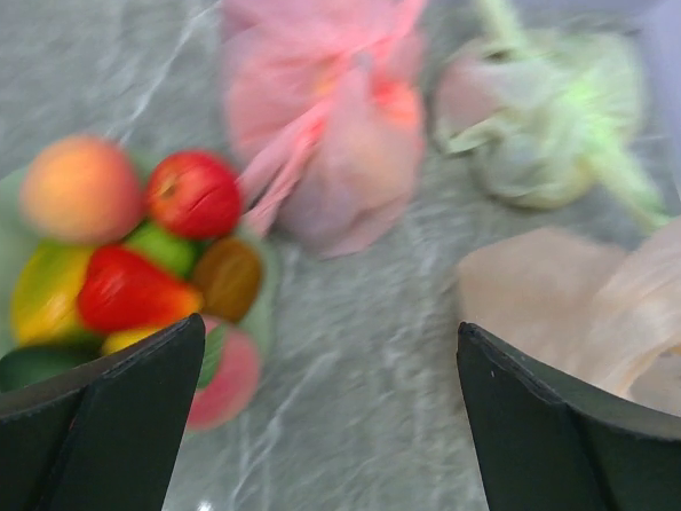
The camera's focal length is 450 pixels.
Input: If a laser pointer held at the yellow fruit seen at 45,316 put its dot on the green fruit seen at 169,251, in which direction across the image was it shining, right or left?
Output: right
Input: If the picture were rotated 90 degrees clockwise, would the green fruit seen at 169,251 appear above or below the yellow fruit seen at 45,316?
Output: below
